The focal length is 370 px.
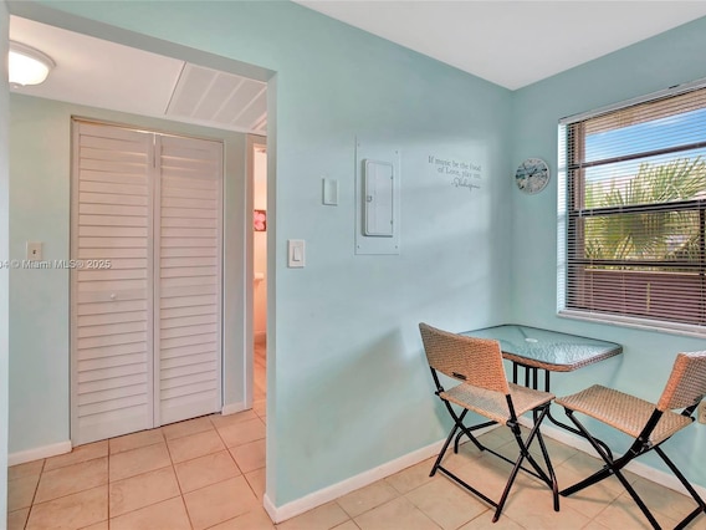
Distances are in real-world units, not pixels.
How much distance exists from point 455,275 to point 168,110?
212 centimetres

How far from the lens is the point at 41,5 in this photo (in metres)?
1.19

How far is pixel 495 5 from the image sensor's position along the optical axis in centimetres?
169

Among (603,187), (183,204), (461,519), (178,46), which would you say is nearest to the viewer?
(178,46)

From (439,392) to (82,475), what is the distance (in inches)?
78.5

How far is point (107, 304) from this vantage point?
7.79 feet

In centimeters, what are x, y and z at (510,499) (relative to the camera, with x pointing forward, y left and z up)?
(180, -76, -114)

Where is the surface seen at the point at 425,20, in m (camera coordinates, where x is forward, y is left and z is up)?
(1.80, -0.35, 1.19)

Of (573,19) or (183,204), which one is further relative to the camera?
(183,204)

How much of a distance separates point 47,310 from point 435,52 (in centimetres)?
273

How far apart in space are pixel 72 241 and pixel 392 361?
2064 millimetres

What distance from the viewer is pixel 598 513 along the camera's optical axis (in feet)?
5.58

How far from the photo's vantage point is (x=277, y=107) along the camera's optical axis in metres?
1.61

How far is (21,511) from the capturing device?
171cm

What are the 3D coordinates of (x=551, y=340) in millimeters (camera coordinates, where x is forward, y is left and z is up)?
(2163, -1158, -439)

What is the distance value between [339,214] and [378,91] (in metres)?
0.70

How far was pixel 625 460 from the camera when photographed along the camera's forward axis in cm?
158

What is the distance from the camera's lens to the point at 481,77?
2409 mm

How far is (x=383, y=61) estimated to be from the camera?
6.40 feet

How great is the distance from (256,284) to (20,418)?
2969 mm

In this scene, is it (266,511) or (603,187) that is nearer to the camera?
(266,511)

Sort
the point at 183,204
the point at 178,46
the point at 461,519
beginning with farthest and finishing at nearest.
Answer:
1. the point at 183,204
2. the point at 461,519
3. the point at 178,46

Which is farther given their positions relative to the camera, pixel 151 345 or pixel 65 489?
pixel 151 345
